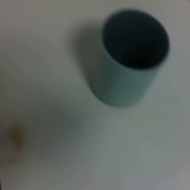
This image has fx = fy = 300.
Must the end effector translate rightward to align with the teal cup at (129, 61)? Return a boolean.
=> True
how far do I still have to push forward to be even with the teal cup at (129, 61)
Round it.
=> Around 0.24m.
